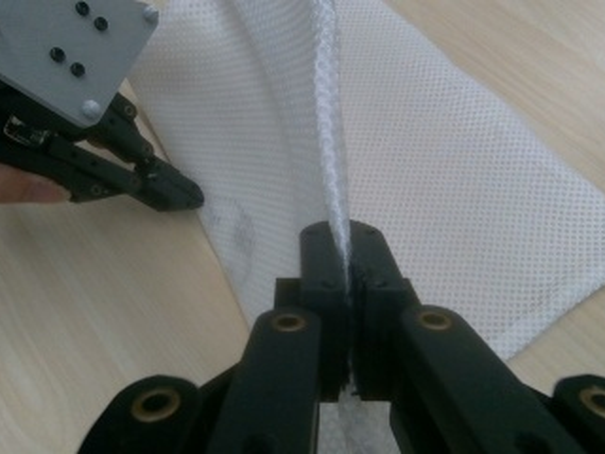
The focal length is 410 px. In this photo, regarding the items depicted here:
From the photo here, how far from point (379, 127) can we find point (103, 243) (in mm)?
193

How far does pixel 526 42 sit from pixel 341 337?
0.949 ft

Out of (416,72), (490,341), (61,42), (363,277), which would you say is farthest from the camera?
(416,72)

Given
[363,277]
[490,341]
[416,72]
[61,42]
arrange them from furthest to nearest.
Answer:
[416,72] → [490,341] → [61,42] → [363,277]

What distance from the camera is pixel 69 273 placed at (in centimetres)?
25.4

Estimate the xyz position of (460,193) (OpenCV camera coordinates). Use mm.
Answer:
(95, -20, 247)

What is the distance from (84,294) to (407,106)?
23.7 centimetres

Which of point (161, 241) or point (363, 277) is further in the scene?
point (161, 241)

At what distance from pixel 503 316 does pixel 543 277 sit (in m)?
0.03

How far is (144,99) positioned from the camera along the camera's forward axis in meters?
0.27

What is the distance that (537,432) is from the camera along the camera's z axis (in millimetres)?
48

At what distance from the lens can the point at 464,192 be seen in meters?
0.25

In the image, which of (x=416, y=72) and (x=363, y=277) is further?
(x=416, y=72)

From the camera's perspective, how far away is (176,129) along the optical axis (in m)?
0.26

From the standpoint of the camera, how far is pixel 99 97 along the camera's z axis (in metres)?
0.15

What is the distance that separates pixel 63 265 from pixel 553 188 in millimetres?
303

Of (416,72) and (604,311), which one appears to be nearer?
(604,311)

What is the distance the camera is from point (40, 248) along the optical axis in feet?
0.85

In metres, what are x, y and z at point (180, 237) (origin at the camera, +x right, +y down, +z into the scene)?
(-0.077, 0.007, 0.258)

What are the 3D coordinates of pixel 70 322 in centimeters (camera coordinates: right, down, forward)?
(-13.9, 5.7, 24.3)

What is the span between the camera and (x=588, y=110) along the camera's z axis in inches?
10.23

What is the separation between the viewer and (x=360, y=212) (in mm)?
251

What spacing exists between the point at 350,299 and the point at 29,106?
0.507ft
